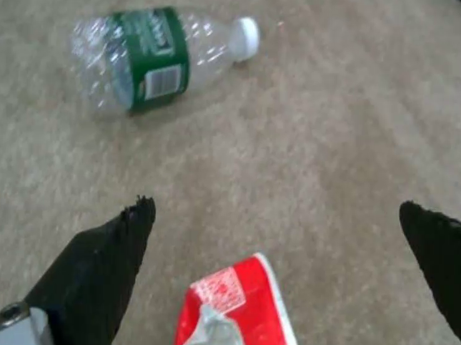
**Question:** Check the length of the bottle at column 138, row 57. Measure in metres.
**Answer:** Approx. 0.188 metres.

